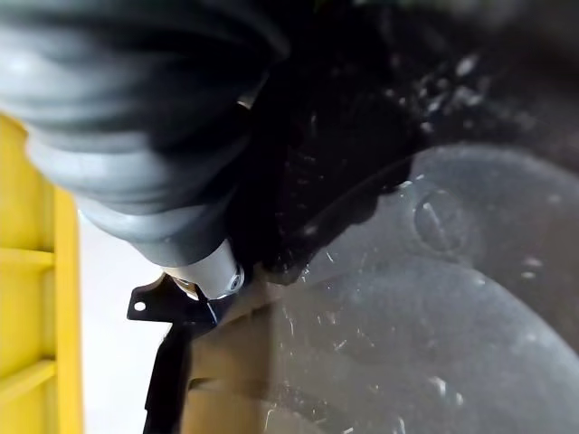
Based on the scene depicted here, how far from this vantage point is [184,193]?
0.070 meters

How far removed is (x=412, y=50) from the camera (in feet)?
0.304

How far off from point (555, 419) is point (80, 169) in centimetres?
13.6

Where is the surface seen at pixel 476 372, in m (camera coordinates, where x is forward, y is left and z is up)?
(0.086, -0.060, -0.042)

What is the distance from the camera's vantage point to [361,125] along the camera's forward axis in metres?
0.106

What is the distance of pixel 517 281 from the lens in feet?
0.280

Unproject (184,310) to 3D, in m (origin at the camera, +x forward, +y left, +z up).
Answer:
(0.122, 0.039, -0.034)

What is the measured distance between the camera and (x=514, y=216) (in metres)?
0.087

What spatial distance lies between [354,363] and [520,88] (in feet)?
0.335

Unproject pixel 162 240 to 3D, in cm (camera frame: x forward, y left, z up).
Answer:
(7.6, 3.0, -0.3)

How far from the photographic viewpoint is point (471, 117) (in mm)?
93

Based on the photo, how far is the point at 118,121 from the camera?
54 mm

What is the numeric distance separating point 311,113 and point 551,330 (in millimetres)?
102

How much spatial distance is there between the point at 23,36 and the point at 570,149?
0.129 meters

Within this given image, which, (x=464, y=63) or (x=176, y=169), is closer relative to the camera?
(x=176, y=169)

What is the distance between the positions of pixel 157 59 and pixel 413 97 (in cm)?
8.3

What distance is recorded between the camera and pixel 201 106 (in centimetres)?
6.2

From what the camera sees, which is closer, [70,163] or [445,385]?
[70,163]

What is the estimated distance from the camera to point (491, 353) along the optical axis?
0.085 metres

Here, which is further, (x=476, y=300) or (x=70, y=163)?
(x=476, y=300)

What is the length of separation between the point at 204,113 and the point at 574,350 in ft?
0.377
